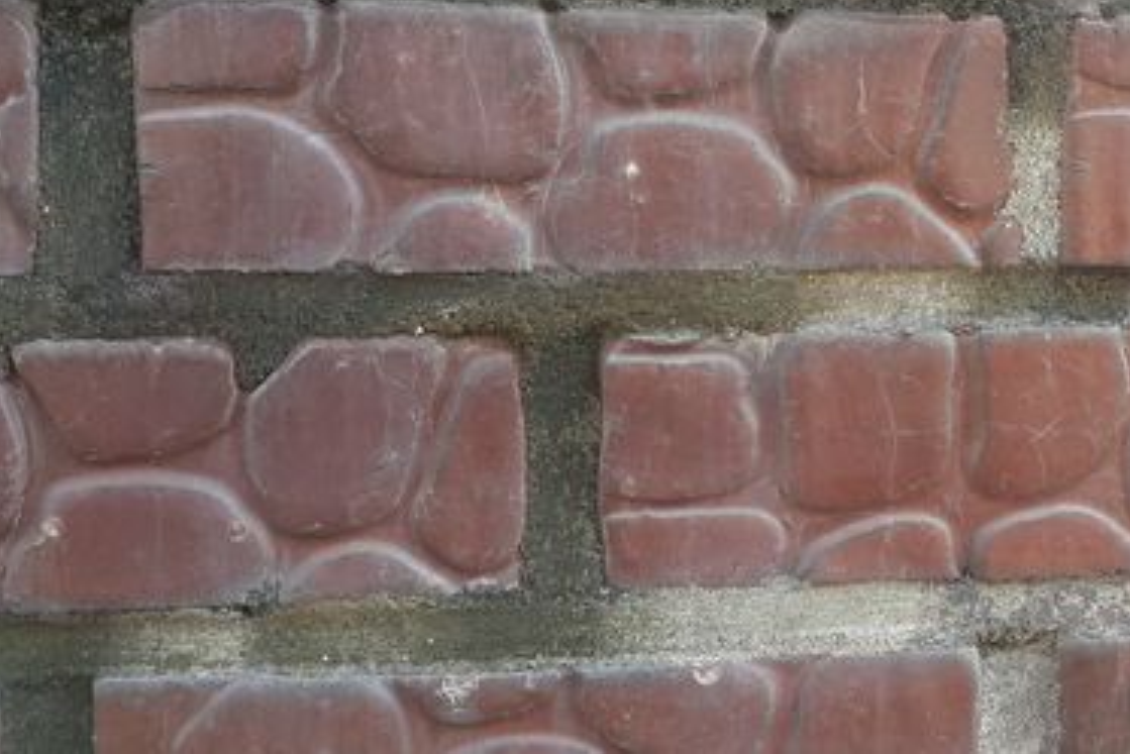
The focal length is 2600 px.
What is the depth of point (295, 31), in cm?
63.3
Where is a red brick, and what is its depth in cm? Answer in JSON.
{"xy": [565, 140], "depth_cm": 64.5}
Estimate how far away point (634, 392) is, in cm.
65.2
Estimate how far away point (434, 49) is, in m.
0.639
